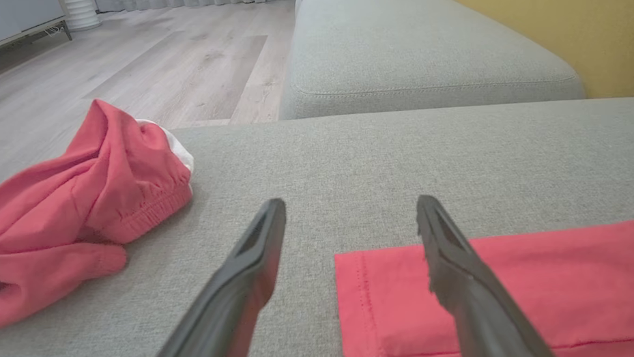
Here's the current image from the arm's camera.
which of the jersey at [596, 287] and pixel [170, 115] does the camera see from farther away
1. the jersey at [596, 287] 2. pixel [170, 115]
Answer: 2
Where along the depth axis is pixel [300, 262], counting from the camera?
1. 136 mm 2. 84 mm 3. 218 mm 4. 52 mm
Answer: 3
Calculate the distance from the jersey at [596, 287] to pixel [594, 24].
1. 650 mm 2. 1107 mm
Answer: 1
Where along the depth axis is pixel [31, 315], counting from the camera?
1. 215 mm 2. 143 mm
Answer: 1
